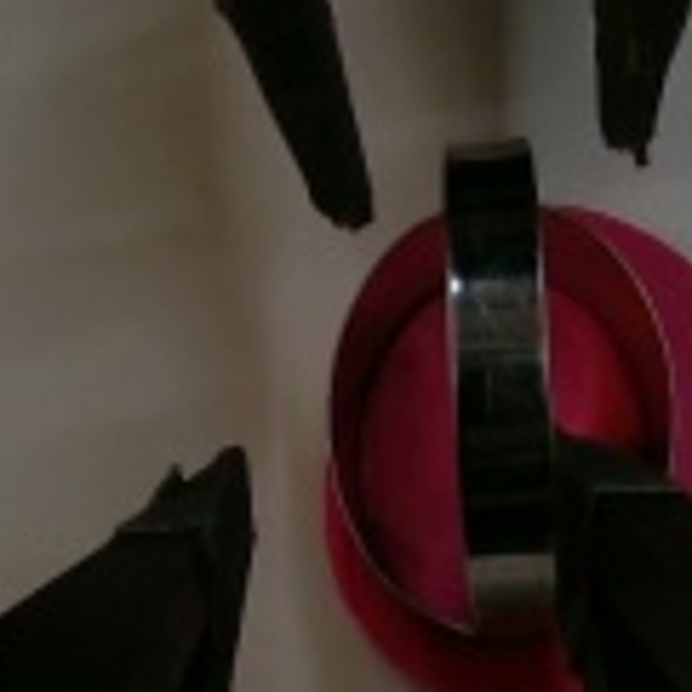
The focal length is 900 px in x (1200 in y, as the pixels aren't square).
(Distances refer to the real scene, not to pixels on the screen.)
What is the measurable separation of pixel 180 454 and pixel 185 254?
3.1 cm

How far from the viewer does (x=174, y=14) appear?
0.20 meters

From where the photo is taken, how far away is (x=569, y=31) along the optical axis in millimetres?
183

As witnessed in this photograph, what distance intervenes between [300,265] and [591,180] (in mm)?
59

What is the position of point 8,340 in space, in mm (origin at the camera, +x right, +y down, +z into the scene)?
(-70, -1, 185)

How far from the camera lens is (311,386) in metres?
0.18

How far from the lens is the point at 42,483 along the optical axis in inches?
7.01

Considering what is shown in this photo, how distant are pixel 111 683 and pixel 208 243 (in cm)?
10.9

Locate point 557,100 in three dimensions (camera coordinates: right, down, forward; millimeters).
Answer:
(42, -37, 181)

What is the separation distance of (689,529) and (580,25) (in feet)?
0.33

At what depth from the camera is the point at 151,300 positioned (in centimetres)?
18.3

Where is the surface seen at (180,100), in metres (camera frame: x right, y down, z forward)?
(-0.035, -0.039, 0.191)

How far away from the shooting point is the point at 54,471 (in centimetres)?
17.8

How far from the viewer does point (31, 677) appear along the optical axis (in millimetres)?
84

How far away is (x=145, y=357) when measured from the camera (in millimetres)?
181

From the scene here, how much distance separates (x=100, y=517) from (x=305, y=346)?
48 millimetres

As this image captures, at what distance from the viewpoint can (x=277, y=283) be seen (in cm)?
18.1

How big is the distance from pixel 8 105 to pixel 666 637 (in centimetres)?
16.0
